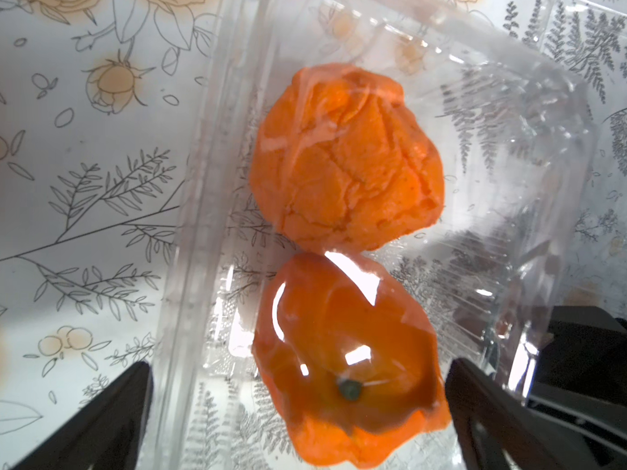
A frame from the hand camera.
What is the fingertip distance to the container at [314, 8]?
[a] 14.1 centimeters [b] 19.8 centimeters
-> a
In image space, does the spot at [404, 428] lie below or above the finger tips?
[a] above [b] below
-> b
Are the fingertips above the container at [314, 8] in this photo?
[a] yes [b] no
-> b
